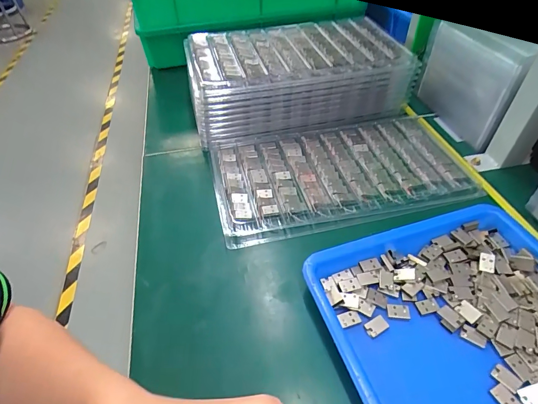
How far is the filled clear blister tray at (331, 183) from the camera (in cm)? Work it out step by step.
Endpoints: (220, 225), (470, 174)
Actual size ≈ 31.1 cm
Size in the image = √((470 - 220)² + (225 - 174)²) = 255 px
Focal length ≈ 340 px
Depth = focal length · actual size / size in the image = 340 · 31.1 / 255 = 41.5 cm
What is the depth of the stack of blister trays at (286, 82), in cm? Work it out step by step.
Endpoints: (191, 97), (416, 56)
Actual size ≈ 34.1 cm
Size in the image = √((416 - 191)² + (97 - 56)²) = 229 px
Depth = focal length · actual size / size in the image = 340 · 34.1 / 229 = 50.6 cm
